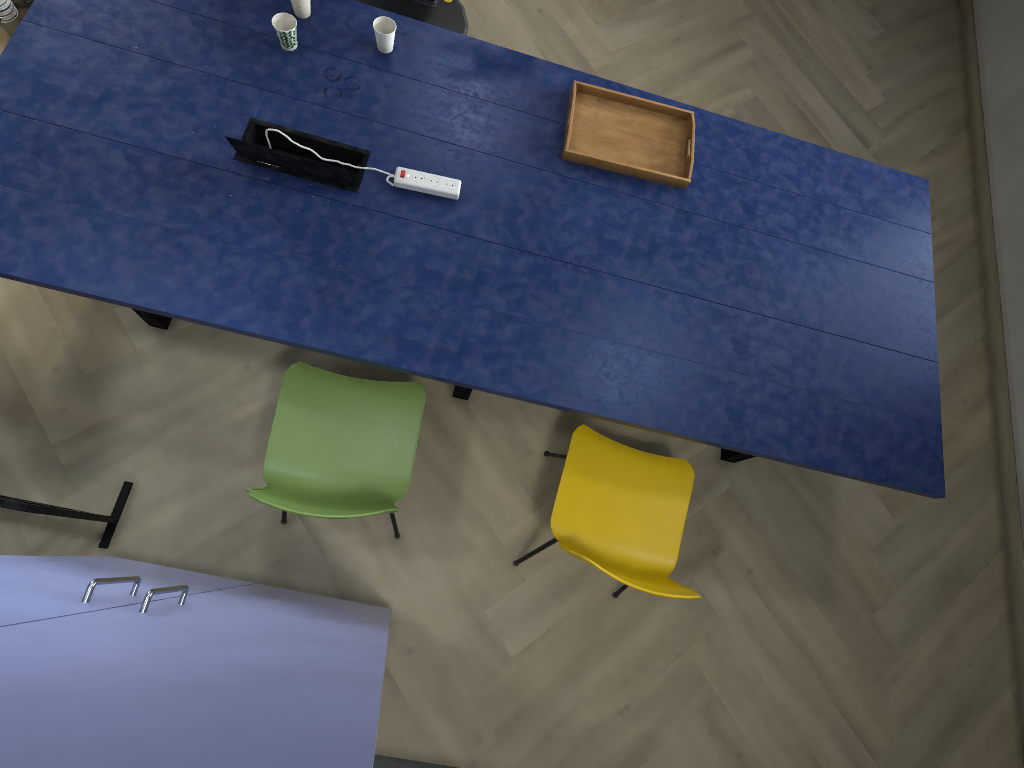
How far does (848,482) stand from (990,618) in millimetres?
866

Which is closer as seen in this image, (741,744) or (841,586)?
(741,744)

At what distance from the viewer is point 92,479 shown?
2136 millimetres

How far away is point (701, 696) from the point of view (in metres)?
2.318

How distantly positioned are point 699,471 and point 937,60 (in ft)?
10.756

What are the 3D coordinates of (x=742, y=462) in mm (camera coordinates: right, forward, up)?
(1049, 2644, -357)

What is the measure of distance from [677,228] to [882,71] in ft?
8.806

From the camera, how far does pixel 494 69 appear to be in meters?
2.075

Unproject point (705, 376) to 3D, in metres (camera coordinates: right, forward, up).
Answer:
(0.626, 1.879, 0.024)

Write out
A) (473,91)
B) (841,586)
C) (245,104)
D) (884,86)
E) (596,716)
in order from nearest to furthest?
(245,104) < (473,91) < (596,716) < (841,586) < (884,86)

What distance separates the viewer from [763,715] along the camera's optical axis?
2.342 meters

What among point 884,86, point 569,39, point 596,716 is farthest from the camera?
point 884,86

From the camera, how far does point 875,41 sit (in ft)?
11.950

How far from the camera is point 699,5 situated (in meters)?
3.441

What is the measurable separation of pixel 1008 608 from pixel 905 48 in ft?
10.885

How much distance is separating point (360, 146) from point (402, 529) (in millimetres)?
1403

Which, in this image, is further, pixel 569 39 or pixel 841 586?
pixel 569 39

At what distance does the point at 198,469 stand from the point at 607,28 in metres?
3.070

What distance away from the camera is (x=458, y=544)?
2.311 m

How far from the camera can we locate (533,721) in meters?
2.179

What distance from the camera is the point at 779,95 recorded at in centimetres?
335.2

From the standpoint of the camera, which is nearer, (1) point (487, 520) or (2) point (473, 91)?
(2) point (473, 91)

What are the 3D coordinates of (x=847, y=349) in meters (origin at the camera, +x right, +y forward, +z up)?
(1.162, 2.013, 0.120)
